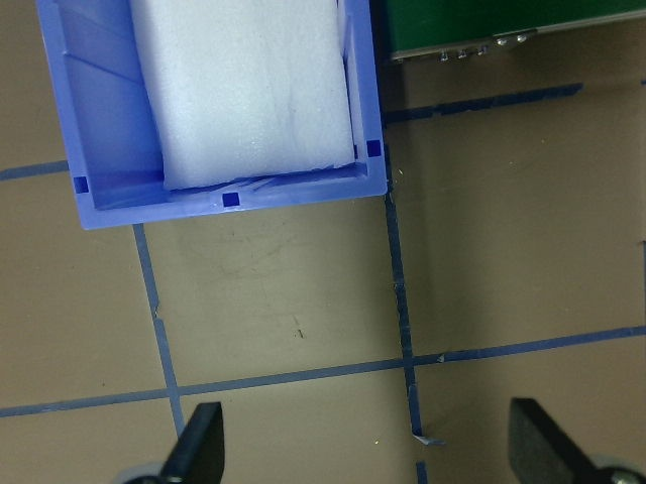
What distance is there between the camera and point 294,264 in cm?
45.0

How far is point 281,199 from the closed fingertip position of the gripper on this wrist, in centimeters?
16.8

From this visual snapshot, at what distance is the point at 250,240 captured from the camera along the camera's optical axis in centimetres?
44.6

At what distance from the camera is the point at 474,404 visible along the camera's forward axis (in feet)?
1.56

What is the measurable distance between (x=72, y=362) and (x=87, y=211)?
242 mm

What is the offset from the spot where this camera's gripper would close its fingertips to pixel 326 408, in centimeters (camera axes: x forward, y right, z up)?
(31.6, -1.3, -11.3)

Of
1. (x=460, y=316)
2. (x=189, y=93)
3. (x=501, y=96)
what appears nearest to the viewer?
(x=189, y=93)

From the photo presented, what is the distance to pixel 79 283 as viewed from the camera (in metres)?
0.46

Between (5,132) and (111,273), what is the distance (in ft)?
0.53

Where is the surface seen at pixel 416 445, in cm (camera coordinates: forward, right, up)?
(48.3, 9.2, -21.1)

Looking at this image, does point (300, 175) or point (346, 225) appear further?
point (346, 225)

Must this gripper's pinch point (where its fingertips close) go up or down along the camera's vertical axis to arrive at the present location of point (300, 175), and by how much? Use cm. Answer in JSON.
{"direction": "up", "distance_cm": 11.4}

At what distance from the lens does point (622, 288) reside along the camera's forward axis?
452 mm

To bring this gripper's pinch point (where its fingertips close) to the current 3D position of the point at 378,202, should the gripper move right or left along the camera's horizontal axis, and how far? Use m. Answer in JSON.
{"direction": "right", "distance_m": 0.036}

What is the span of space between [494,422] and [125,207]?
0.41 meters

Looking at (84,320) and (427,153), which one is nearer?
(427,153)

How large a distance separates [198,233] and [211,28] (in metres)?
0.18

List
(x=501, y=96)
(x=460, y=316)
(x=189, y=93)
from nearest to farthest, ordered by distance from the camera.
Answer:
(x=189, y=93) < (x=501, y=96) < (x=460, y=316)

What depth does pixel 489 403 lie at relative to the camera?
47.4 cm

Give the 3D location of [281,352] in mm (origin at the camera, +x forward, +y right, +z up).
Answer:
(466, -46, -111)

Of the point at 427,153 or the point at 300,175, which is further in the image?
the point at 427,153

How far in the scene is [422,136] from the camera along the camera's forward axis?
0.43 metres

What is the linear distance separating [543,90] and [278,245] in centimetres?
28.1

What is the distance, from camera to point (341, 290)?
0.45 metres

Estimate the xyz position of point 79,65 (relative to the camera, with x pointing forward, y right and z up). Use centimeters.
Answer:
(30.4, -16.2, 11.5)

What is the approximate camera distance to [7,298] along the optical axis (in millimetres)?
458

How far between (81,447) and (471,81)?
533 millimetres
